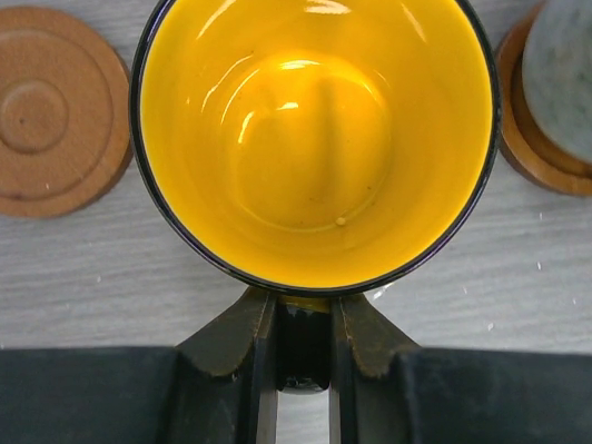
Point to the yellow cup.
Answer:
(313, 125)

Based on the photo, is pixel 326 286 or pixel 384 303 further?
pixel 384 303

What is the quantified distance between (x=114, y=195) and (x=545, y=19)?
223 mm

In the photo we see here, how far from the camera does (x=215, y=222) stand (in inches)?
4.43

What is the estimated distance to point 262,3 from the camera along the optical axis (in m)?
0.109

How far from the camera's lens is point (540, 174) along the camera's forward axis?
0.222 m

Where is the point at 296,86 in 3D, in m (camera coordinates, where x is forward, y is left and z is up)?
(0.128, 0.000, 0.040)

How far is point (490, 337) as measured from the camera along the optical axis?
0.765ft

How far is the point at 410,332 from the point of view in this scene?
0.234m

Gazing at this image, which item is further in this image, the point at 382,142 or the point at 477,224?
the point at 477,224

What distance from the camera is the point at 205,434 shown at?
0.057 metres

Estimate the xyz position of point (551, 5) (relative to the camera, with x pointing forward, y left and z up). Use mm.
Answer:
(179, -107, 91)

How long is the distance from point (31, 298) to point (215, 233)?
0.186 metres

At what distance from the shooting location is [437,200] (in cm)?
11.3

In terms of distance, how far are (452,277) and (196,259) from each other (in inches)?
5.47

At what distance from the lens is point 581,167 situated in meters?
0.218

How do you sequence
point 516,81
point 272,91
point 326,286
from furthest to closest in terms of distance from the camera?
point 516,81
point 272,91
point 326,286

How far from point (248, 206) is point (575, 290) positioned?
200 mm

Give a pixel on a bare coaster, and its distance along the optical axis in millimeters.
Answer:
[35, 109], 232 millimeters
